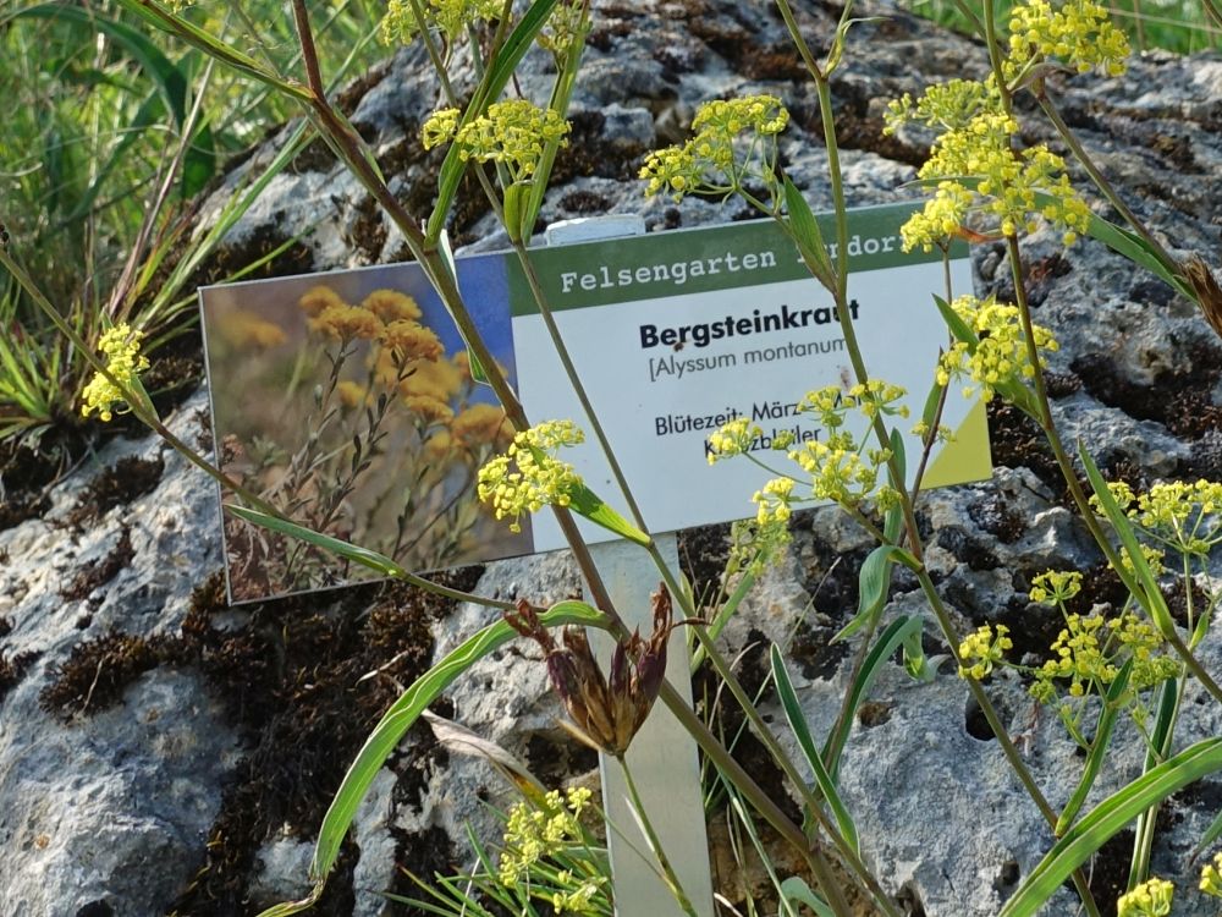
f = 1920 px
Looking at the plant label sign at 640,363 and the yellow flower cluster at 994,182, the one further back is the plant label sign.
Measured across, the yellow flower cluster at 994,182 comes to 3 centimetres.
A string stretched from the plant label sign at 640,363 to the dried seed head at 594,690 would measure 16 centimetres.
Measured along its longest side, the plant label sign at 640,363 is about 21 centimetres.
